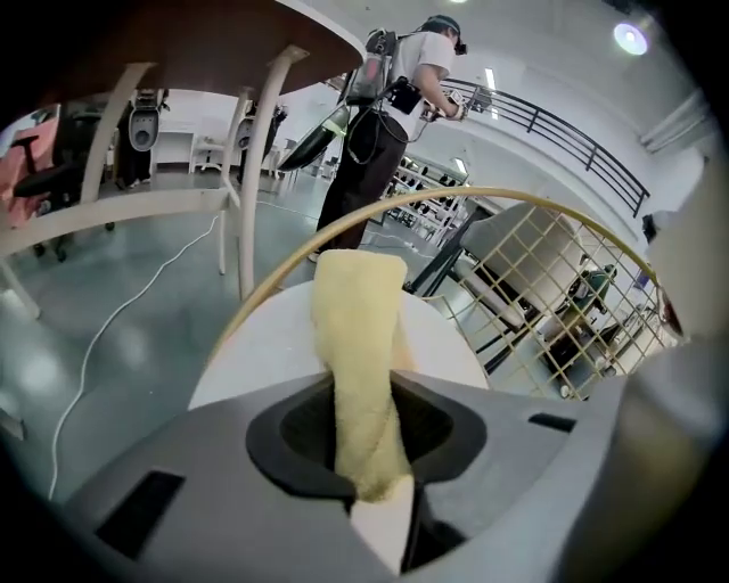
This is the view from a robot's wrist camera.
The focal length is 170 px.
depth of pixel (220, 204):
13.0 inches
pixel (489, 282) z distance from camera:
26.0 inches
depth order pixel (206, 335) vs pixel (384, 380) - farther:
Pixel (206, 335)
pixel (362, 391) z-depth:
3.6 inches
